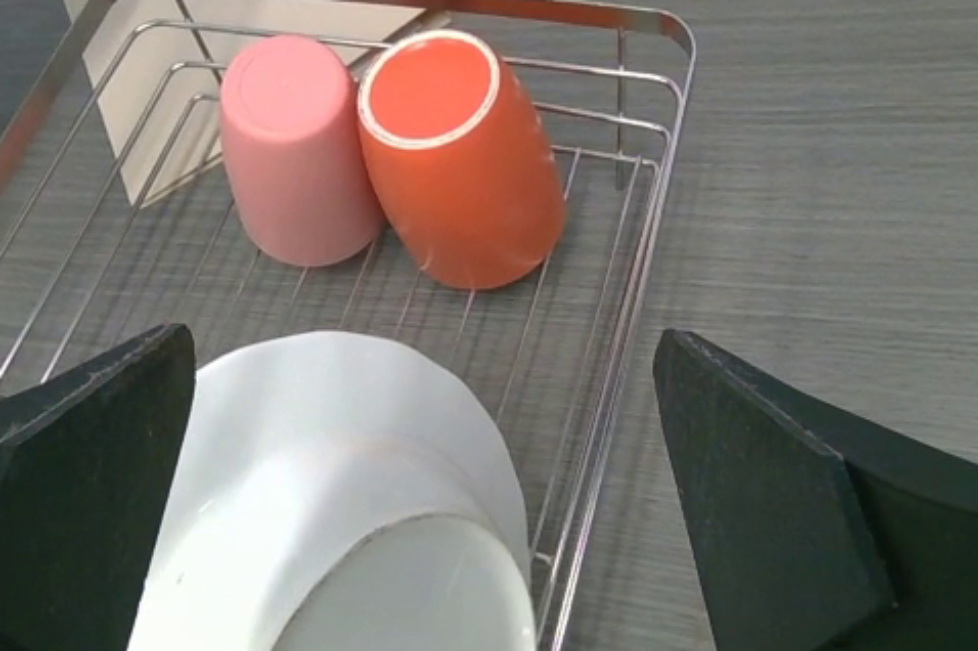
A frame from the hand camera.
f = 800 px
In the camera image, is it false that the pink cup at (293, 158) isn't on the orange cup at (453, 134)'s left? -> Yes
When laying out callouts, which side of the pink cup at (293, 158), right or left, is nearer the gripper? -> Right
